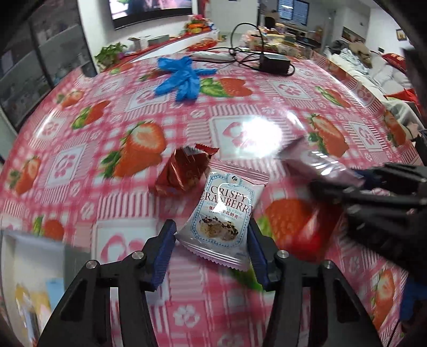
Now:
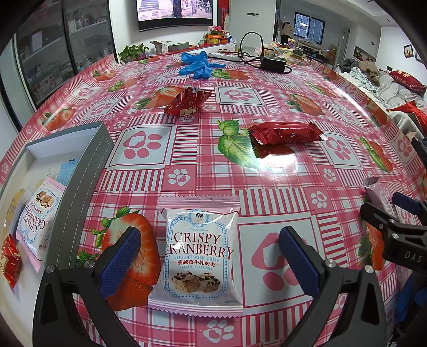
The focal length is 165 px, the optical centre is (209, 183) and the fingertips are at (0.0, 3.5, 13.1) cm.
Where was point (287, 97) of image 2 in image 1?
[305, 125]
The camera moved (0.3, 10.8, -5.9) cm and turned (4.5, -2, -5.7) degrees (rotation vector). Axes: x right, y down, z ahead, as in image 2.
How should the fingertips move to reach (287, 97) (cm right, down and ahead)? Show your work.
Same point in image 1: (305, 125)
Lens distortion: too large to triangulate
Depth by eye ≈ 24.9 cm
Right of the camera ≈ 14.4 cm
Down from the camera ≈ -15.8 cm
Offset = (right, down, depth) - fingertips = (14.4, -15.8, 24.9) - (0.0, 3.5, 13.1) = (14.4, -19.3, 11.8) cm
Would closing now pinch that exact spot? no
